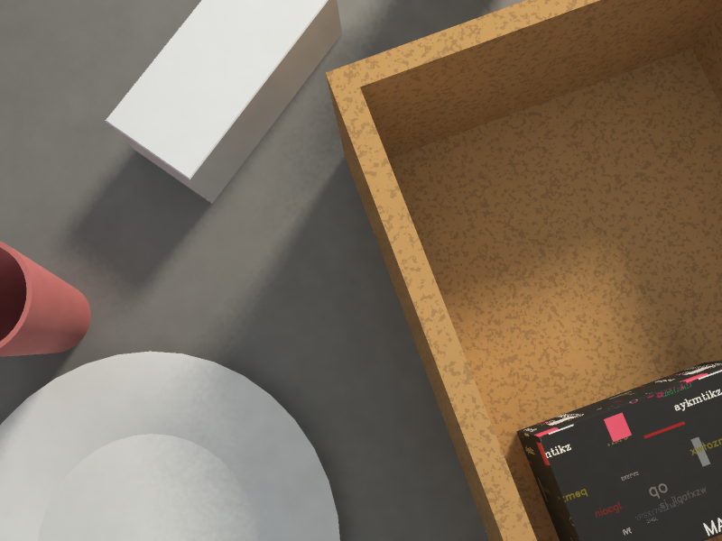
> Check which of the point at column 417, row 23 and the point at column 439, row 333 is farther from the camera.
point at column 417, row 23
> How far is the point at column 517, row 504 located from the point at column 587, row 64 (centimeters)? Digits only.
27.2
> The point at column 517, row 504 closer than the point at column 6, row 508?
Yes
> What's the z-distance of the point at column 587, row 64 from the camera (centimeters)? Digits only.
42.9
> At what distance from the camera does the point at column 277, row 385 appear (centimeters)? Digits only.
44.4
> how far away is the point at column 654, row 216 from the point at column 439, row 333
[centimeters] Digits only.
20.7
